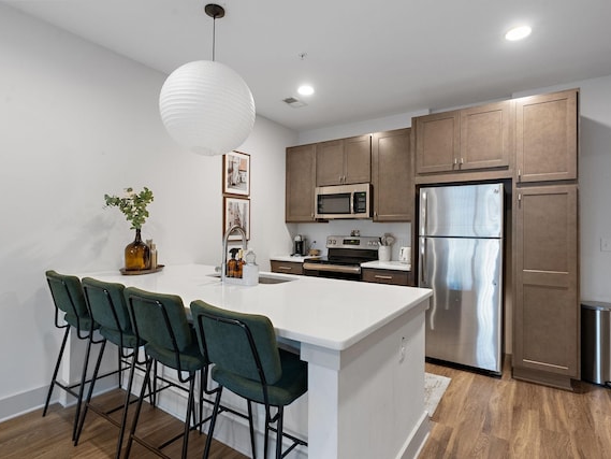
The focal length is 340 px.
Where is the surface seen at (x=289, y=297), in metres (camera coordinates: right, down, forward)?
(-0.08, 0.35, 1.76)

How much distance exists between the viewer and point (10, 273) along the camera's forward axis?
2.13 meters

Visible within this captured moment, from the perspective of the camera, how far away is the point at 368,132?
433 cm

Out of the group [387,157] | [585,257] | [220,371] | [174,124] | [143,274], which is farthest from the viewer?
[387,157]

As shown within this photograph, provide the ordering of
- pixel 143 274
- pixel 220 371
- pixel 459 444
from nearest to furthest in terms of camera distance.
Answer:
1. pixel 220 371
2. pixel 459 444
3. pixel 143 274

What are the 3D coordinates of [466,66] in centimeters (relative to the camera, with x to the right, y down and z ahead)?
(136, -138, 286)

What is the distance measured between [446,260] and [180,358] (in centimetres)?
251

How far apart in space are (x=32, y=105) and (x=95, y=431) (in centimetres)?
216

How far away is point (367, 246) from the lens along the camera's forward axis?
423 centimetres

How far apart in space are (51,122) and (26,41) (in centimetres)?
52

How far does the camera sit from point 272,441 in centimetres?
169

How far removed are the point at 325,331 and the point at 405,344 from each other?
778 mm

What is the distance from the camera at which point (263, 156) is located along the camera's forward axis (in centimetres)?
424

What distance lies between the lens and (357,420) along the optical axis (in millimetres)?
1329

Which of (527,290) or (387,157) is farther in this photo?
(387,157)

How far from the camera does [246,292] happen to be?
1859mm

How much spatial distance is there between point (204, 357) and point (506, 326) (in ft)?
10.4

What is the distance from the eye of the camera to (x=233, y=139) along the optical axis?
69.6 inches

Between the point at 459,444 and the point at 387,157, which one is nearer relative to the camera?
the point at 459,444

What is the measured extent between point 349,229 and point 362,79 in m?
1.90

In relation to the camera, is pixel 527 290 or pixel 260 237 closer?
pixel 527 290

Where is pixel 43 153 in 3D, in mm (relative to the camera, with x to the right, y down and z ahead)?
(-1802, -524, 2280)

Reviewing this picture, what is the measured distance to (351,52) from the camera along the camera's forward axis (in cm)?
266
